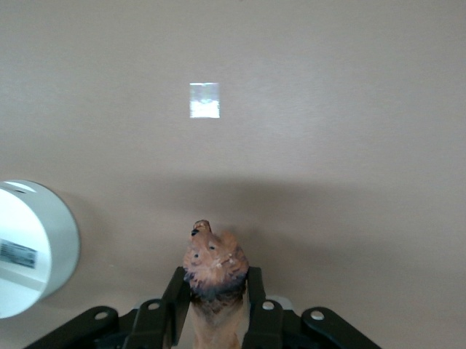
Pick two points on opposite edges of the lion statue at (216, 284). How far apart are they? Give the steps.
Physical size ≈ 2.9 cm
Opposite edges: (188, 284), (245, 284)
Apparent size = 245 − 188 = 57 px
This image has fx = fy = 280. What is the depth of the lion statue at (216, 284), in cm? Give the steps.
Depth = focal length × physical size / apparent size = 280 × 2.9 / 57 = 14.2 cm
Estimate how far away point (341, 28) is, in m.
0.226
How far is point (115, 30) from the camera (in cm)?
24.3
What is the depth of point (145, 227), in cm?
26.0
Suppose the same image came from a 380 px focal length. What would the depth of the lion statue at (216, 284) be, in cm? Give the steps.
Depth = focal length × physical size / apparent size = 380 × 2.9 / 57 = 19.3 cm
